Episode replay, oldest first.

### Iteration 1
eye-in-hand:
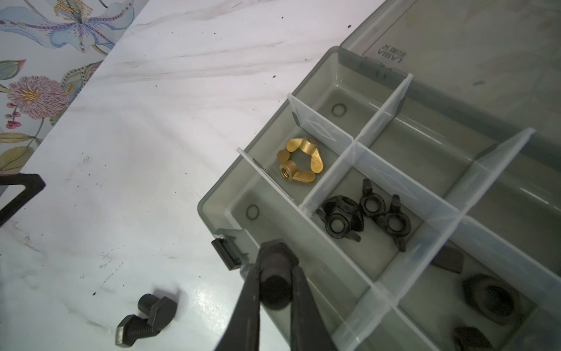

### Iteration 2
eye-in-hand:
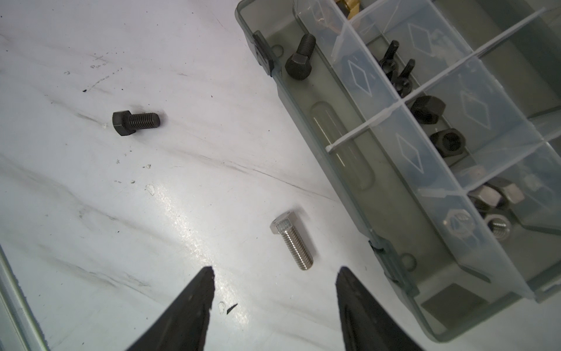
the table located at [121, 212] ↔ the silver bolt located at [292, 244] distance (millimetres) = 191
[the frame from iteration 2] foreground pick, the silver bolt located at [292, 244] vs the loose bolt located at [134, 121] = silver bolt
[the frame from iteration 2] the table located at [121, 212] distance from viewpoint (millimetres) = 218
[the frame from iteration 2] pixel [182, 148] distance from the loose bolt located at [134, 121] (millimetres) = 54
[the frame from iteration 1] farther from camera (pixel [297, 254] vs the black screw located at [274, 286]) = pixel [297, 254]
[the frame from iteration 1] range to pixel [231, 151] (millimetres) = 253
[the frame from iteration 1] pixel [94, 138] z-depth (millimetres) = 361
